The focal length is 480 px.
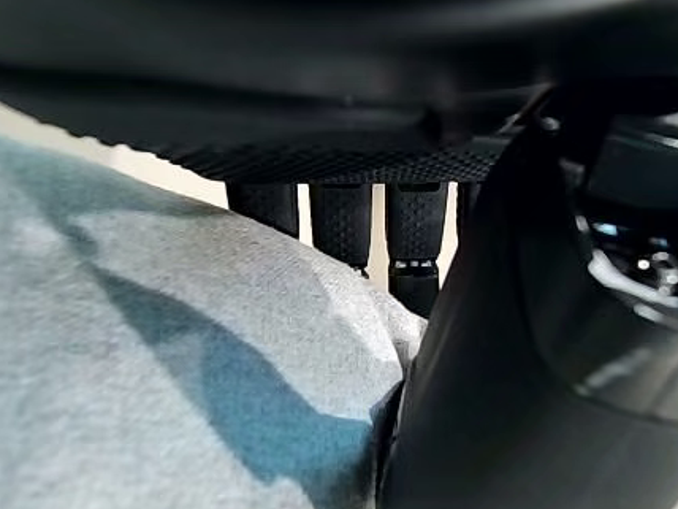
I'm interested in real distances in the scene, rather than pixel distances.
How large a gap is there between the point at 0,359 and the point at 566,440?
0.09m

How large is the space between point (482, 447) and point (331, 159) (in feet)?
0.17

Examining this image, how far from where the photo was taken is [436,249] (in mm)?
137

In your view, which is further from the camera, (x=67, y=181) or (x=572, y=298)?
(x=67, y=181)

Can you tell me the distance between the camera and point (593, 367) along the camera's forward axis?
0.191 ft

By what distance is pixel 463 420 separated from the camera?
0.08 m

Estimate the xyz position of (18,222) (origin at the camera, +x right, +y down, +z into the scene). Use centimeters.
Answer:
(-5.0, -0.5, 8.1)

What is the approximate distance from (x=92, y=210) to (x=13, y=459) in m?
0.04

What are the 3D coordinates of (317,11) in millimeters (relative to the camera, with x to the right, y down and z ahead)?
(-2, -26, 50)

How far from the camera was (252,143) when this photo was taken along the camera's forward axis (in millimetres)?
73

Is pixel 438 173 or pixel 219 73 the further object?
pixel 438 173

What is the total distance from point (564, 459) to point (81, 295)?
2.99 inches

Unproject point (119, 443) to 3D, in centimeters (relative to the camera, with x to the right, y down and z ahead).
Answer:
(-3.6, 3.1, 8.5)

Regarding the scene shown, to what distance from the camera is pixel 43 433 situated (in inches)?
3.07

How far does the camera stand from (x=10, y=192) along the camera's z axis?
0.274ft

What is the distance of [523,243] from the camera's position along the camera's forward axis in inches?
2.43

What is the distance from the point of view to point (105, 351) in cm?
7.9

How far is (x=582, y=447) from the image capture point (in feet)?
0.21

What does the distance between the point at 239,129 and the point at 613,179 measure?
0.05 metres

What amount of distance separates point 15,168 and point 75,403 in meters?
0.04

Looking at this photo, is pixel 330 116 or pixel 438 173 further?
pixel 438 173
